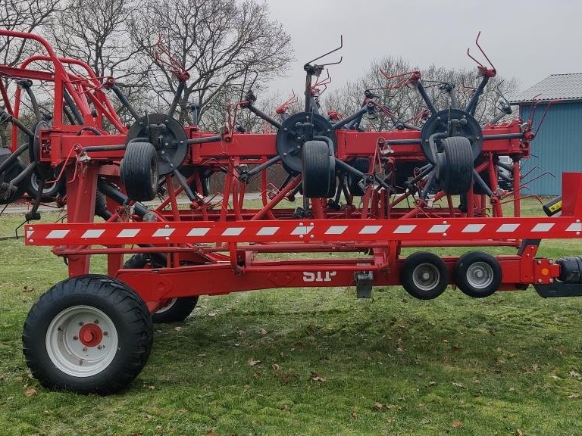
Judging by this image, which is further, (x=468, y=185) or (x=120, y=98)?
(x=120, y=98)

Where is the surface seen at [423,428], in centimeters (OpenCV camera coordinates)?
(72, 114, 353)

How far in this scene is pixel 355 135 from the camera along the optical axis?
482 centimetres

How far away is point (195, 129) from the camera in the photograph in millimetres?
5015

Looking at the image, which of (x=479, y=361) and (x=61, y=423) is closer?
(x=61, y=423)

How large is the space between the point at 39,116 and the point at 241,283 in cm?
198

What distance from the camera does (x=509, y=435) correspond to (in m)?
3.43

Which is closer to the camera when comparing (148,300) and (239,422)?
(239,422)

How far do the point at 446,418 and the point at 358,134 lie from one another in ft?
6.98

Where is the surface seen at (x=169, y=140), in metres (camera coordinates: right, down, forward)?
(-0.88, -0.56, 4.79)

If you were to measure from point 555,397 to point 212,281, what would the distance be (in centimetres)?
232

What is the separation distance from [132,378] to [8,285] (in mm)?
4390

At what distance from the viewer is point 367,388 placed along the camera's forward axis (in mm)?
4127

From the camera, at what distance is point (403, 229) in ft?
13.1

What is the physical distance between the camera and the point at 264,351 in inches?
198

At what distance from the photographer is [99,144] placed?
4.82 metres

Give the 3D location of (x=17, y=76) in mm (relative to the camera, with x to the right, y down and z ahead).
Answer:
(-2175, -1130, 5281)

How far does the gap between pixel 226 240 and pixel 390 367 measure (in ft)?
5.00

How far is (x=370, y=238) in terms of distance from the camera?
399 centimetres

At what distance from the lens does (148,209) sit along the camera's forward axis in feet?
17.6

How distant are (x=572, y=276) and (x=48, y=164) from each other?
3.91 m
